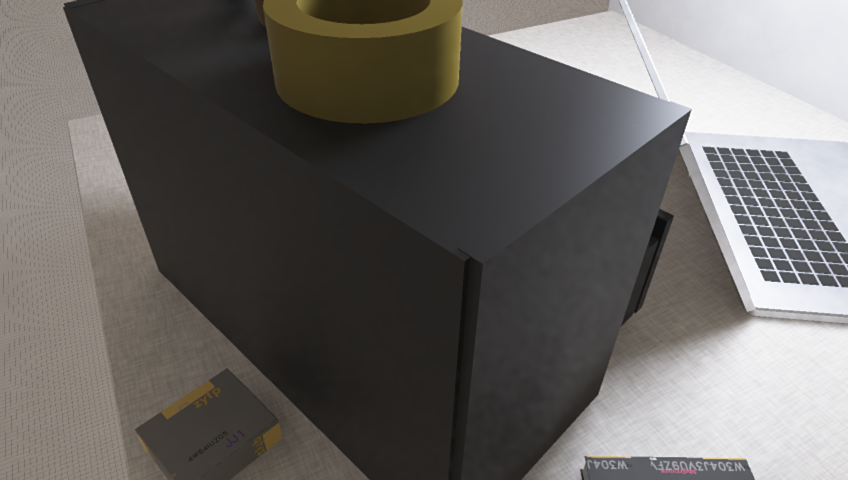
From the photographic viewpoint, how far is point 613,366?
0.554 m

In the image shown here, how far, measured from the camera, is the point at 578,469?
47.6 centimetres

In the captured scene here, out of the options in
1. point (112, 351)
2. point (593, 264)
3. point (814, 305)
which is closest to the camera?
point (593, 264)

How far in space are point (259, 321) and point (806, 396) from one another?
47.1 centimetres

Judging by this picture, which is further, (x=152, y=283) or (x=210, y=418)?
(x=152, y=283)

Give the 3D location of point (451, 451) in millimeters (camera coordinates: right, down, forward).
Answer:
(16, 120, 345)

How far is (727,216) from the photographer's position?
0.708 m

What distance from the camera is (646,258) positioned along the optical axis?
524 millimetres

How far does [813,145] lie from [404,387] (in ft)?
2.486

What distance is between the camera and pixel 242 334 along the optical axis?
0.530 metres

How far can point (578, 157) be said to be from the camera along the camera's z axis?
0.312 m

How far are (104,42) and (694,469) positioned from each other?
0.532 meters

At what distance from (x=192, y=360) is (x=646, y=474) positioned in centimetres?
39.3

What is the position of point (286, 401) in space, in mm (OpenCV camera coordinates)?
(-117, 138, 521)

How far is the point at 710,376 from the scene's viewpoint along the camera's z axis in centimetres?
54.7

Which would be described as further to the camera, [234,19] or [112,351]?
[112,351]

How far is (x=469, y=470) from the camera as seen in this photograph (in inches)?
14.29
